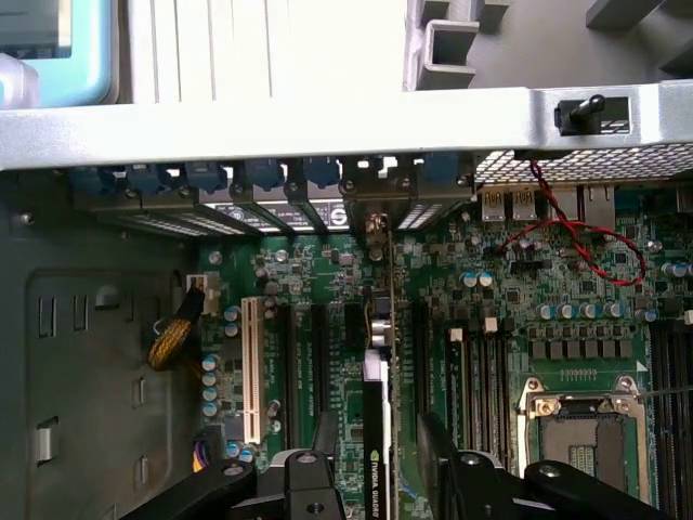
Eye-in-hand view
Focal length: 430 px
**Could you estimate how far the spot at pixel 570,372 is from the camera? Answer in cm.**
The camera depth at the spot at pixel 570,372 is 25.7cm.

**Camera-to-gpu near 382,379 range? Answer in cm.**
From the look of it, the gpu near 382,379 is 19.0cm from the camera.

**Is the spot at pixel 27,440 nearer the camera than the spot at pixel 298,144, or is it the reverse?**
For the spot at pixel 27,440 versus the spot at pixel 298,144, closer to the camera is the spot at pixel 298,144.

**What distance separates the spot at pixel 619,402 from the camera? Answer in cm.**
The camera depth at the spot at pixel 619,402 is 24.9cm.

